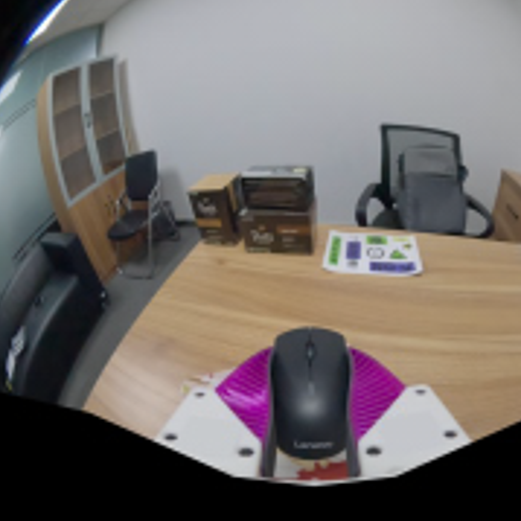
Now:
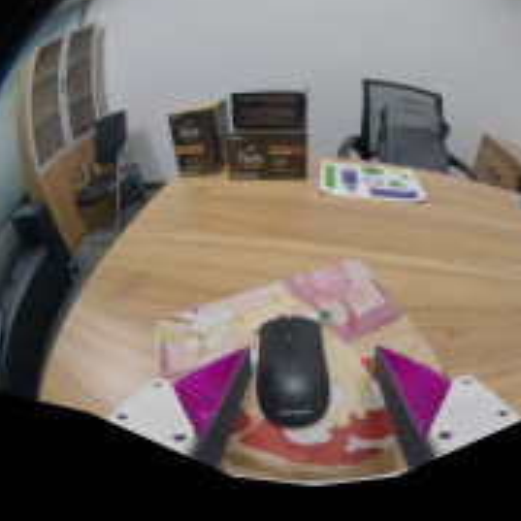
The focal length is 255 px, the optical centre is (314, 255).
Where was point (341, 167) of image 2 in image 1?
[347, 238]
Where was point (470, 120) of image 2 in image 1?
[490, 155]
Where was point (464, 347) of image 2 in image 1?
hidden
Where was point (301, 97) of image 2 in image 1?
[302, 182]
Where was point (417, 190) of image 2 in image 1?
[415, 262]
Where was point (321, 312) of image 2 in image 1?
hidden
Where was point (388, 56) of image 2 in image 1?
[406, 95]
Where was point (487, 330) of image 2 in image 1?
[452, 404]
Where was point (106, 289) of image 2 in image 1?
[141, 347]
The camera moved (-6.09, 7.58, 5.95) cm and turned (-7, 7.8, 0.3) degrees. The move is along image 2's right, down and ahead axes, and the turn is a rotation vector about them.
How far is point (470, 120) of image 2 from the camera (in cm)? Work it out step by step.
In image 1: (490, 155)
Lens distortion: too large to triangulate
Depth by eye: about 128.6 cm
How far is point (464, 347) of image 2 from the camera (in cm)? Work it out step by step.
In image 1: hidden, so can't triangulate
Depth by eye: about 23.2 cm
